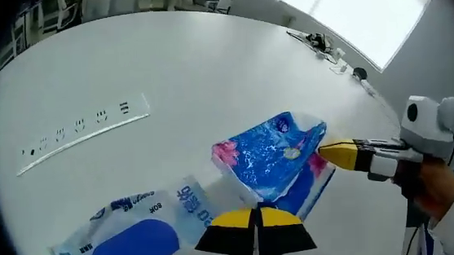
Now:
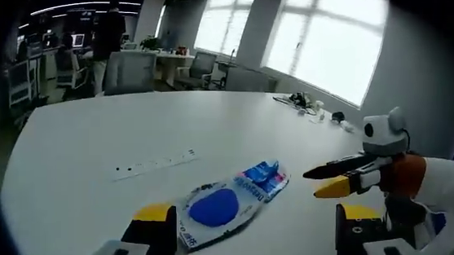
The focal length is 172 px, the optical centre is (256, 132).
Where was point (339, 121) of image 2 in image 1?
[360, 79]
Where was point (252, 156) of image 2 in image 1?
[239, 117]
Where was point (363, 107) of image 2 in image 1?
[386, 72]
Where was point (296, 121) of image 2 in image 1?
[313, 65]
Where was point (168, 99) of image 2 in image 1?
[137, 21]
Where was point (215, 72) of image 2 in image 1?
[223, 0]
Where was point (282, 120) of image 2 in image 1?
[297, 60]
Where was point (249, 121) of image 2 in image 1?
[248, 54]
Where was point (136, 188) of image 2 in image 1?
[35, 192]
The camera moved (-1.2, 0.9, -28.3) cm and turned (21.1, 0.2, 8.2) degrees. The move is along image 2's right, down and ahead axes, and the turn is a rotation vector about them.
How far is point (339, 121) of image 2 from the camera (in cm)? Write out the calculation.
Same point in image 1: (360, 79)
Lens distortion: too large to triangulate
Estimated depth ≈ 145.8 cm
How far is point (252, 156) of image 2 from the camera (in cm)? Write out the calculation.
Same point in image 1: (239, 117)
Lens distortion: small
Corrected for the turn = (239, 117) rotated by (-21.1, -0.2, -8.2) degrees = (240, 184)
Shift in y = 184 − 156 = 28 px
Pixels from centre = 184 − 132 = 52 px
Depth = (focal length × move down − pixels from centre × move ahead) ÷ shift = (172 × 0.9 − 52 × (-28.3)) ÷ 28 = (154.8 − (-1471.6)) ÷ 28 = 1626.4 ÷ 28 = 58.1 cm
